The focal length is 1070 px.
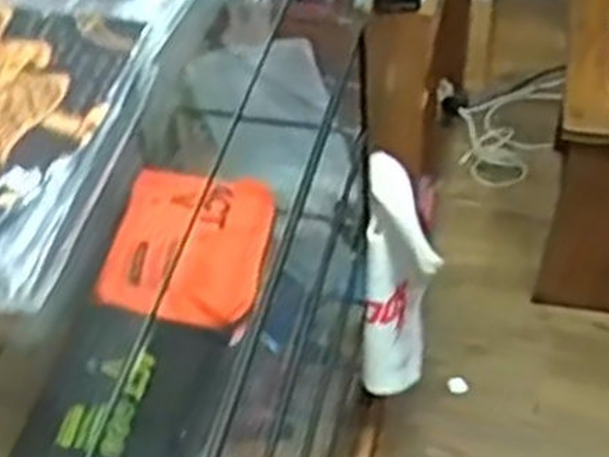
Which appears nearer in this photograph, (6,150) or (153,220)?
(6,150)

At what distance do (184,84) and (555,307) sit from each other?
0.89 meters

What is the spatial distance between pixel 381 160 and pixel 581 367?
70.8cm

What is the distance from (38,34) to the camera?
79.4cm

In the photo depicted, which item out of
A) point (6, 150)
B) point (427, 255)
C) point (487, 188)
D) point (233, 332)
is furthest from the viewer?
point (487, 188)

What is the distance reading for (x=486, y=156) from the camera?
2.43m

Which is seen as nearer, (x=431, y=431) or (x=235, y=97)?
(x=235, y=97)

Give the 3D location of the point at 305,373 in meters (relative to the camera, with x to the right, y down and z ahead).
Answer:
(0.003, 0.259, 1.910)

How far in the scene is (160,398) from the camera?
1306mm

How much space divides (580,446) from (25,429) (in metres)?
1.02

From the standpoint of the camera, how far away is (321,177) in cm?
184.7

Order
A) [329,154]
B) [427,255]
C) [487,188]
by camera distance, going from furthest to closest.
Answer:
[487,188], [329,154], [427,255]

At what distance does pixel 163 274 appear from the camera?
1.45 m

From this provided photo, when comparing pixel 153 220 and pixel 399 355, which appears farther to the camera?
pixel 399 355

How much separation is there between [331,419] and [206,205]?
55.0cm

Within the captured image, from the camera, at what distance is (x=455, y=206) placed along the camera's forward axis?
228.8 centimetres

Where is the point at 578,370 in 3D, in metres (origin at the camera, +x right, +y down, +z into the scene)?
(0.527, 0.273, 2.013)

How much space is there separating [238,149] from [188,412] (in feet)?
1.57

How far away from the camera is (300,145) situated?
1.64m

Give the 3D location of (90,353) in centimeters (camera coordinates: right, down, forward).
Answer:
(-25.9, 15.2, 131.6)

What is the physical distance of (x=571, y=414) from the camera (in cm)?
191.7

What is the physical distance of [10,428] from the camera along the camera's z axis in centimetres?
131.8

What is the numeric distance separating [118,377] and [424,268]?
1.731 ft
